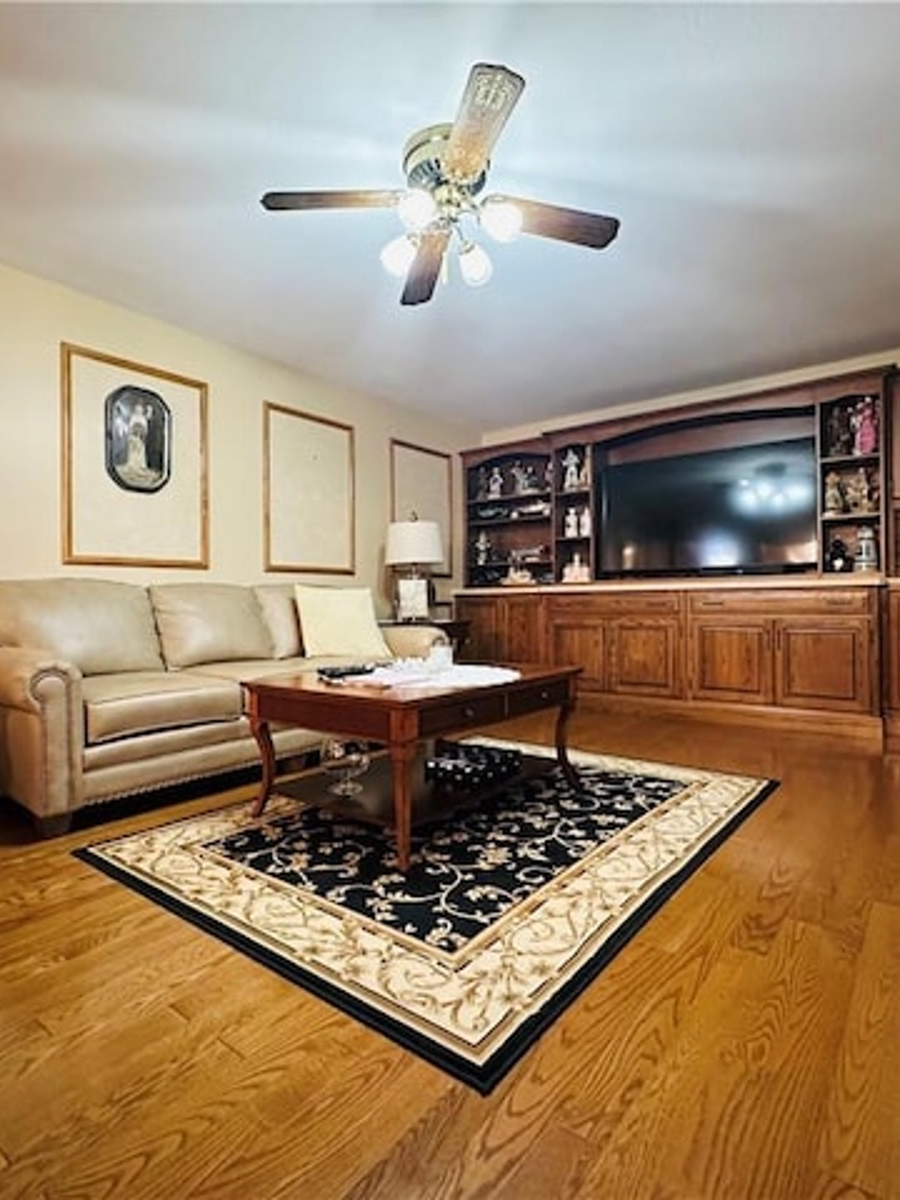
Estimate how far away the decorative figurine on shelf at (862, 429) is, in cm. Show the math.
Edges: (863, 397), (865, 455)
Physical size ≈ 35.4 cm
Apparent size = √((865 − 863)² + (455 − 397)²) = 58 px
Focal length ≈ 650 px
Distance from the camera = focal length × physical size ÷ apparent size = 650 × 35.4 ÷ 58 = 396.7 cm
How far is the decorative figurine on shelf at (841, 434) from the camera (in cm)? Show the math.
Edges: (841, 404), (838, 456)
Physical size ≈ 33.2 cm
Apparent size = √((841 − 838)² + (456 − 404)²) = 52 px
Distance from the camera = focal length × physical size ÷ apparent size = 650 × 33.2 ÷ 52 = 415.0 cm
